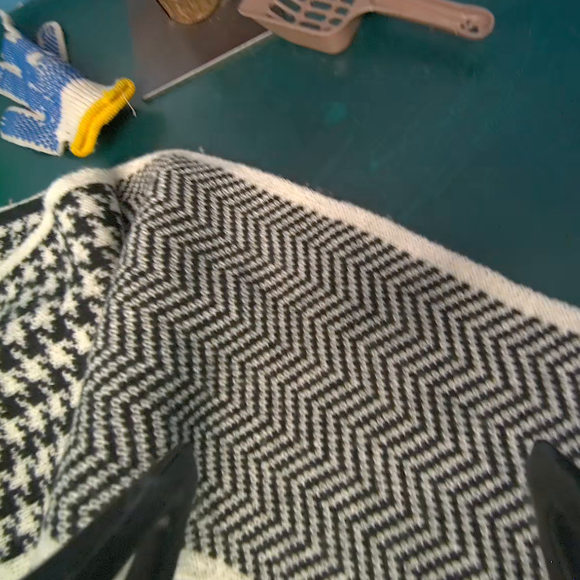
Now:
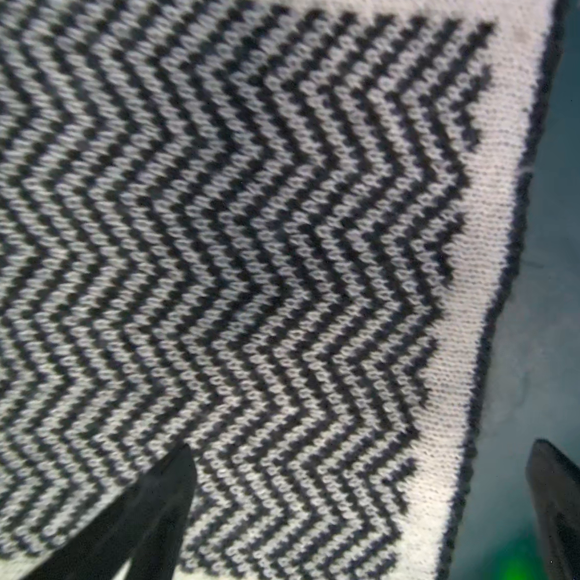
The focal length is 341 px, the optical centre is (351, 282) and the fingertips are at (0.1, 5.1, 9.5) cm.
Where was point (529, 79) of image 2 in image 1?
out of view
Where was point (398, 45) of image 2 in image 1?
[579, 350]
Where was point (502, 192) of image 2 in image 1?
out of view
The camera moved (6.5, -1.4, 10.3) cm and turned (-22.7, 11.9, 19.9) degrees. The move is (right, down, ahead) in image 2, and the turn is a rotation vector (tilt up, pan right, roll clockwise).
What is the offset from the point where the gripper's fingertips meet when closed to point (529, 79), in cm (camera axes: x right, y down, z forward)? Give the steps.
In image 1: out of view, so can't triangulate
Estimated depth ≈ 11.0 cm
Right of the camera ≈ 5.7 cm
Down from the camera ≈ -6.1 cm
Offset = (right, down, depth) - fingertips = (5.7, -6.1, 11.0) - (0.1, 5.1, 9.5) = (5.6, -11.2, 1.5) cm
If I closed now, would that point be between the fingertips? no
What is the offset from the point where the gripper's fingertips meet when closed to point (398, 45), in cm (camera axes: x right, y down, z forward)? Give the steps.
In image 1: (579, 350)
Lens distortion: small, but non-square pixels can throw off triangulation
Estimated depth ≈ 10.9 cm
Right of the camera ≈ 1.5 cm
Down from the camera ≈ -7.1 cm
Offset = (right, down, depth) - fingertips = (1.5, -7.1, 10.9) - (0.1, 5.1, 9.5) = (1.4, -12.2, 1.4) cm
If I closed now, would that point be between the fingertips? no
